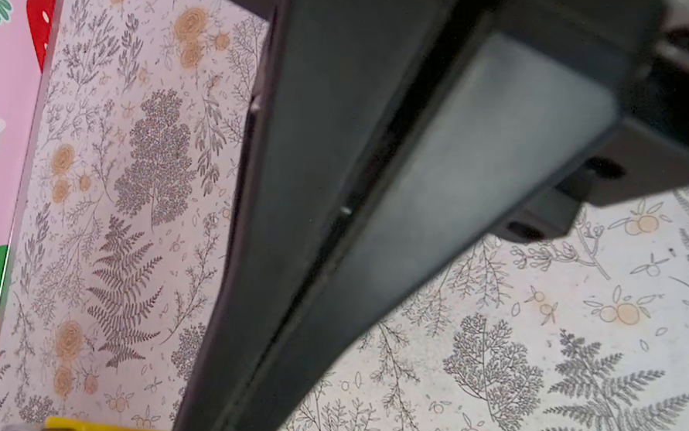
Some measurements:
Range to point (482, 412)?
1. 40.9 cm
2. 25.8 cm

1.

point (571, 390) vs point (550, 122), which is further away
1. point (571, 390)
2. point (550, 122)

1.

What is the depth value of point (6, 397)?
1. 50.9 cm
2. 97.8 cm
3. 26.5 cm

1.

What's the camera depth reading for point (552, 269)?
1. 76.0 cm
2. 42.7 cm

2.

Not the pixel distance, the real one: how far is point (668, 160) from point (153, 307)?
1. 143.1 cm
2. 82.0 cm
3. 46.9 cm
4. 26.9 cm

3.

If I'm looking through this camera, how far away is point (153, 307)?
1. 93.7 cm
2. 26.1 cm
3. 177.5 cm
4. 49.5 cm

4.

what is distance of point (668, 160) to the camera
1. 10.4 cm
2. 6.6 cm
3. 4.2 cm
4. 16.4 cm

1.

